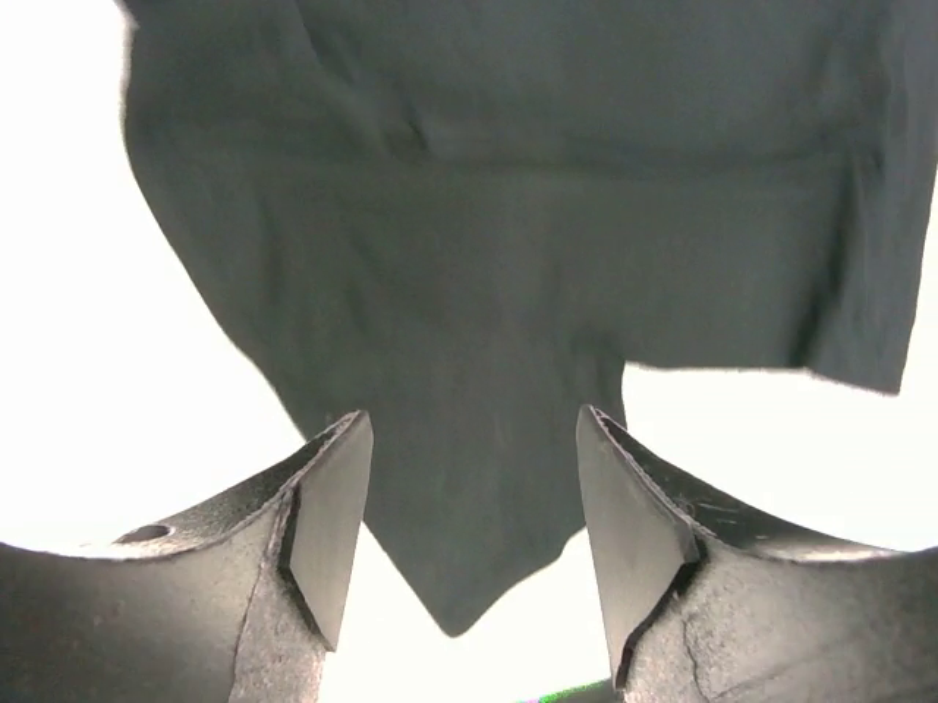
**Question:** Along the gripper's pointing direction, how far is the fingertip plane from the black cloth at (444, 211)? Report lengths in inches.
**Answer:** 7.8 inches

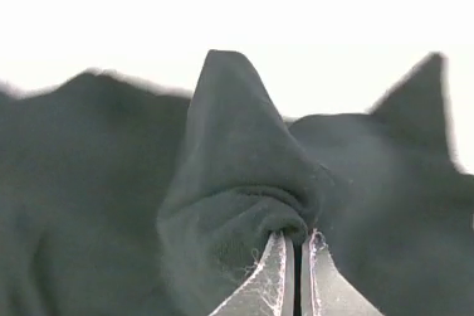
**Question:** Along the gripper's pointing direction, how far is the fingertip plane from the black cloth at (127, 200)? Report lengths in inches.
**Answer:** 4.7 inches

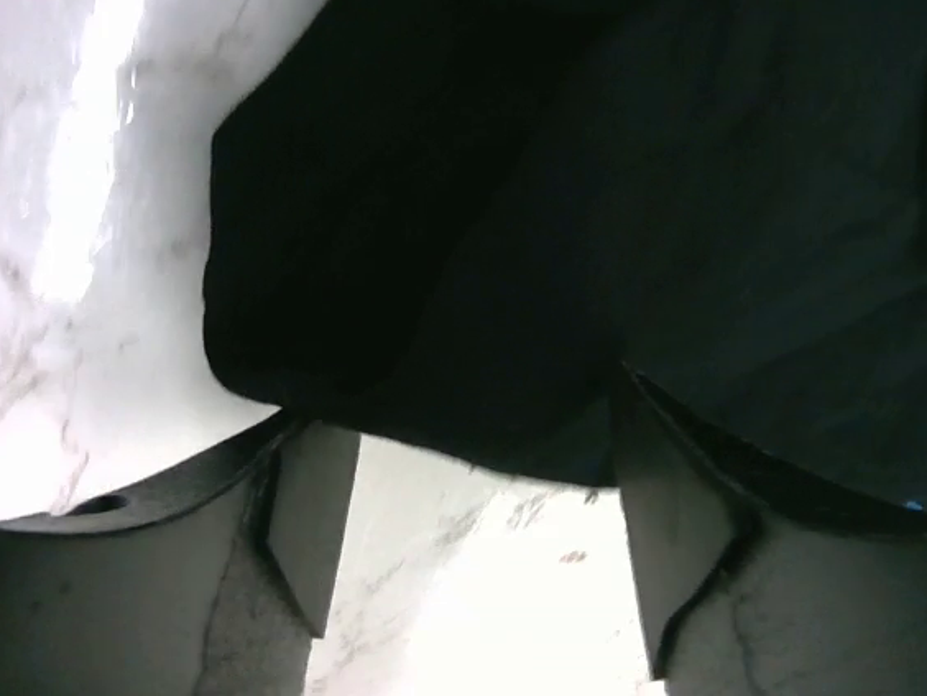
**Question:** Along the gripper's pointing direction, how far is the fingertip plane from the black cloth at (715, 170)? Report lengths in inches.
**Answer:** 1.4 inches

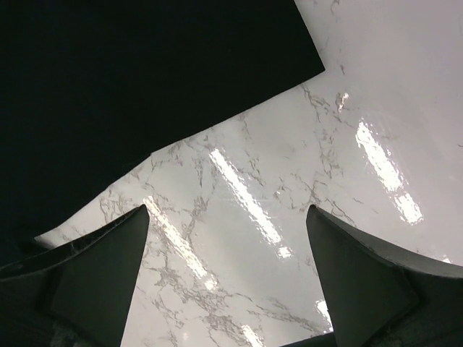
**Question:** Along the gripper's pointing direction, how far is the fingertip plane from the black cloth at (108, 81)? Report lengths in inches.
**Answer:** 5.2 inches

